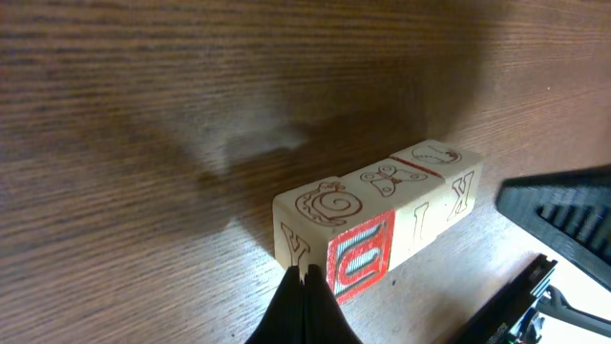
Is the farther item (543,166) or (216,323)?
(543,166)

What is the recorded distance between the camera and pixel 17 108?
63 mm

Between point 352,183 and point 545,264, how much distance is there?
0.481 meters

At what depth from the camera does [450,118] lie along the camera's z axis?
0.539 feet

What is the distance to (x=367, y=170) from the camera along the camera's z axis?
126 mm

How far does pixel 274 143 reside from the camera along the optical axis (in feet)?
0.340

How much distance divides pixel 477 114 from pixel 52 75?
0.193 m

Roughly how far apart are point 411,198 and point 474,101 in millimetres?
100

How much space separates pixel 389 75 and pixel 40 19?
4.25 inches

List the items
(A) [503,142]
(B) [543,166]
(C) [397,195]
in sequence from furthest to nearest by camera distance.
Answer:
(B) [543,166] > (A) [503,142] > (C) [397,195]

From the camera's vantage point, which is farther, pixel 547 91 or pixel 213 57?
pixel 547 91

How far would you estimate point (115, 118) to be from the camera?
74 mm

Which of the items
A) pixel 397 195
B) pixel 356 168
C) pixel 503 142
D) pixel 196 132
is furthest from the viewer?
pixel 503 142

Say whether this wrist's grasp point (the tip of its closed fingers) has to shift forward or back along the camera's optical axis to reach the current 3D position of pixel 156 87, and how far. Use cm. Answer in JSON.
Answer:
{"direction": "back", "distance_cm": 1.8}

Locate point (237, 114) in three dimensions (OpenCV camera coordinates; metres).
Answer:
(-0.021, -0.017, 0.092)

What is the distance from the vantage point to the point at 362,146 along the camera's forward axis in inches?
5.13

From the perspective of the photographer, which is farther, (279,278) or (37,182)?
(279,278)

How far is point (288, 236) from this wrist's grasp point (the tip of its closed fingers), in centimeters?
1.7

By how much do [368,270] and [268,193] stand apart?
0.143 feet

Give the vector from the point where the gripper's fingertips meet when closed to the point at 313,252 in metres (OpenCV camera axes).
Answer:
(0.003, -0.009, 0.000)

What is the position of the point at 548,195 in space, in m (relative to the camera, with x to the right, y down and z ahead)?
(0.108, 0.010, 0.137)

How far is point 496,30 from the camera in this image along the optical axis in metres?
0.162

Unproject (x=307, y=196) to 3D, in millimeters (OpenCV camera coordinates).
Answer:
(0, 8, 109)

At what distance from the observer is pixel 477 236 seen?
0.251 metres

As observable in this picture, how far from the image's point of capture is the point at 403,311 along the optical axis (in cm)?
21.2

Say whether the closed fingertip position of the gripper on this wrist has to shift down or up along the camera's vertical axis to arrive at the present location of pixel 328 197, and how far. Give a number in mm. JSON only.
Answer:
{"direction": "up", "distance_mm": 25}

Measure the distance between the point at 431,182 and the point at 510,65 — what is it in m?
0.121
